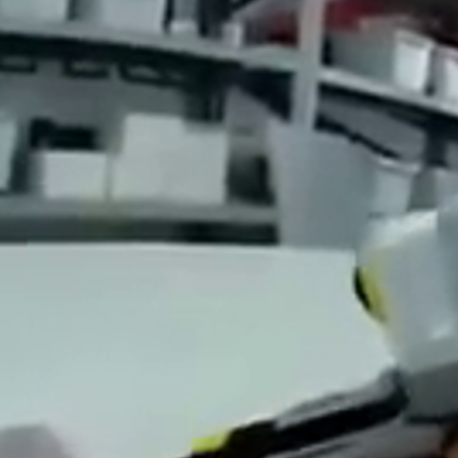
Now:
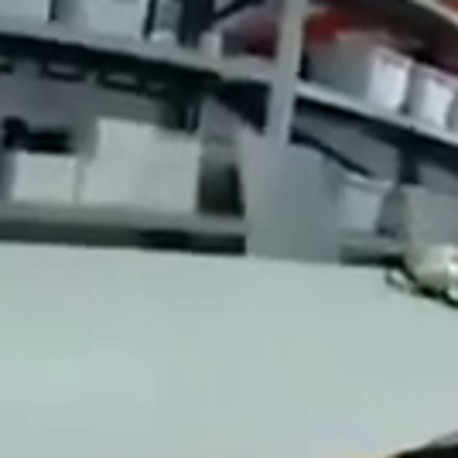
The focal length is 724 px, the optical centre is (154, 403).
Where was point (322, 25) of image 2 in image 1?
[342, 11]
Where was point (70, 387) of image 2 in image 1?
[120, 391]
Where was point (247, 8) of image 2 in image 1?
out of view
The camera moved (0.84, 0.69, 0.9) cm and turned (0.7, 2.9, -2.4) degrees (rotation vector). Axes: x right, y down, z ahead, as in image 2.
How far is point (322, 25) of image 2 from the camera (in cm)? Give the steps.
Match in image 1: (342, 11)
Lens distortion: too large to triangulate
Depth ≈ 237.0 cm
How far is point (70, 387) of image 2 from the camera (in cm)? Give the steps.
Match in image 1: (120, 391)
Lens distortion: small
With the camera's turn undone = (120, 391) rotated by (-0.7, -2.9, 2.4) degrees = (84, 398)
Parallax in x = 84 - 70 = 14 px
Pixels from centre = 84 - 154 = -70 px
Depth = (focal length × move right - pixels from centre × move ahead) / parallax = (724 × 0.84 - (-70) × 0.9) / 14 = (608.16 - (-63)) / 14 = 671.16 / 14 = 47.9 cm
